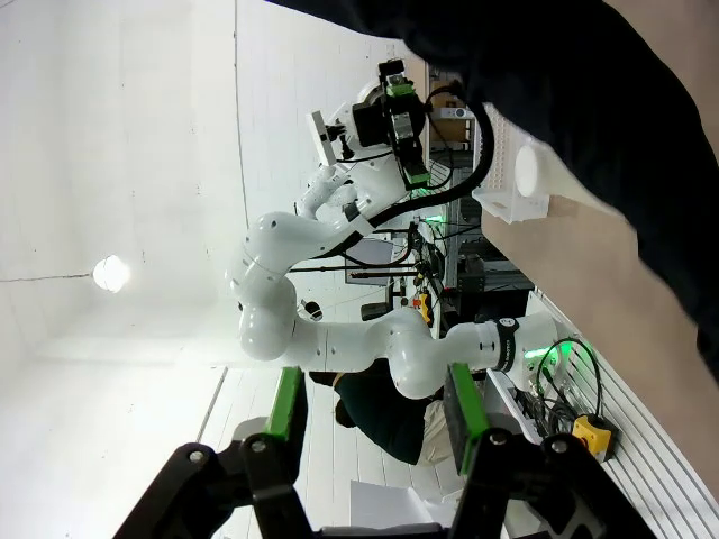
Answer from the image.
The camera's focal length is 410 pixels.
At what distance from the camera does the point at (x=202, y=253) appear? approximately 4.52 m
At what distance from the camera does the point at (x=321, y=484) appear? approximately 2.21 m
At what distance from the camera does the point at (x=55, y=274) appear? approximately 3.94 m
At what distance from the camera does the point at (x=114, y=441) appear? approximately 2.58 m
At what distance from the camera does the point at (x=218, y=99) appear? approximately 3.93 m
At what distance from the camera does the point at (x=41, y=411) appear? approximately 2.66 m
